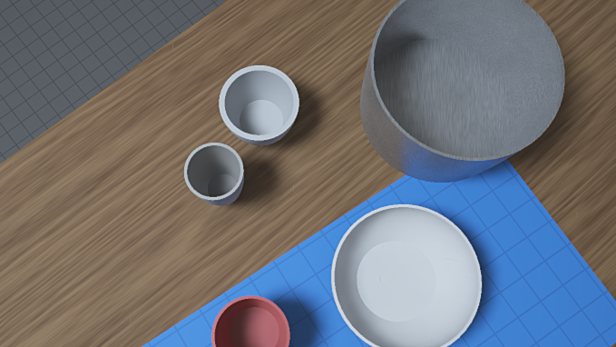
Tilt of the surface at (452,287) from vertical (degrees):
46
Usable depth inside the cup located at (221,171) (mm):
60
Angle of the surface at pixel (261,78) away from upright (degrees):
9
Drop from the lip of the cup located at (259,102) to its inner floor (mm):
43
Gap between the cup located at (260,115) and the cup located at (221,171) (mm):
16
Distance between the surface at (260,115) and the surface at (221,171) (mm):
64
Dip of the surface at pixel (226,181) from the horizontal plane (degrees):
1
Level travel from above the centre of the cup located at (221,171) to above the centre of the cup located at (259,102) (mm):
72
